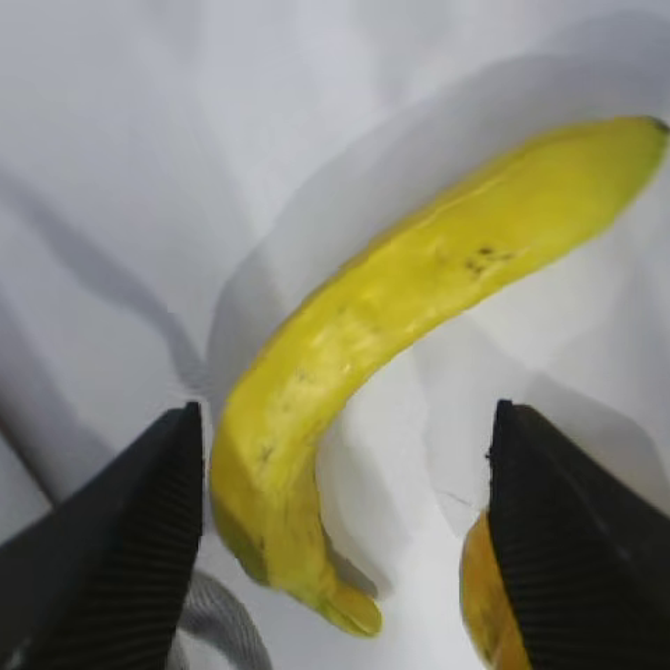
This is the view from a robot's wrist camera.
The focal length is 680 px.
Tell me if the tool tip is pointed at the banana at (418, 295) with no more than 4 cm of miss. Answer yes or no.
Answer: yes
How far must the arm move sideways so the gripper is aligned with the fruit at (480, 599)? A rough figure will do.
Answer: 4 cm right.
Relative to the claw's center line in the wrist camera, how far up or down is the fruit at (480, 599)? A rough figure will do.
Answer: It's 8 cm down.
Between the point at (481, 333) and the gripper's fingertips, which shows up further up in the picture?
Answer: The point at (481, 333) is further up in the picture.
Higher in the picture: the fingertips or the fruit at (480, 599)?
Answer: In the picture, the fingertips appear higher than the fruit at (480, 599).
